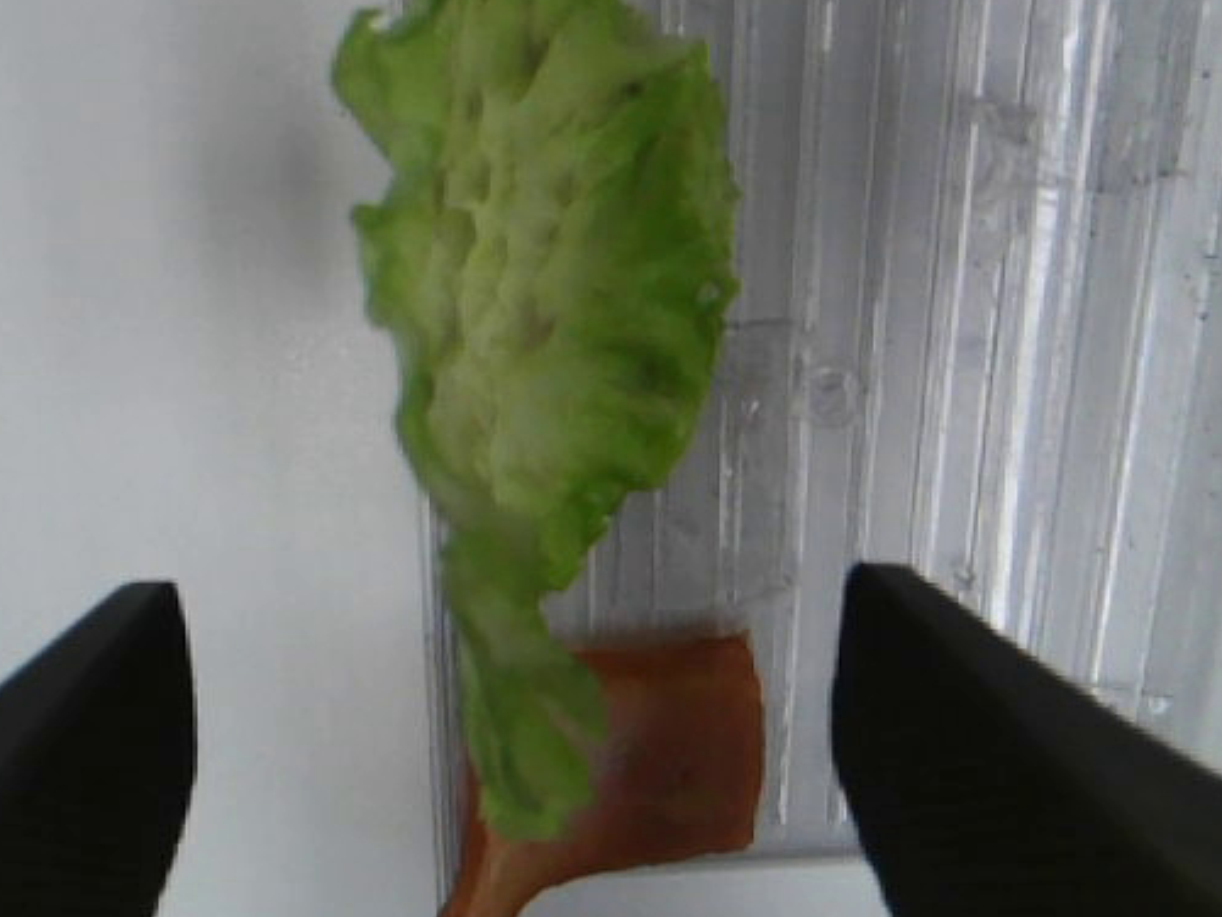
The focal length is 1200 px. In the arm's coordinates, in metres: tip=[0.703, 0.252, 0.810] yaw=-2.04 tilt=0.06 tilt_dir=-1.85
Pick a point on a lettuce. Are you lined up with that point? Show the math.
Lettuce: at (545, 247)
Where the gripper would land: (468, 367)
Error right in the picture ≈ 0.009 m
Error up in the picture ≈ 0.027 m
Picture right, in the arm's axes = (cos(yaw), sin(yaw)) = (cos(-2.04), sin(-2.04)) = (-0.452, -0.892)
Picture up, in the arm's axes = (-sin(yaw), cos(yaw)) = (0.892, -0.452)
Move = error right * picture right + error up * picture up = 0.009 * (-0.452, -0.892) + 0.027 * (0.892, -0.452) = (0.020, -0.020) m
Target = tip + move = (0.703, 0.252) + (0.020, -0.020) = (0.723, 0.232) m
Length of the move = sqrt(0.020^2 + (-0.020)^2) = 0.028 m
Lined up (within 0.02 m)? 0.028 >= 0.02, so no
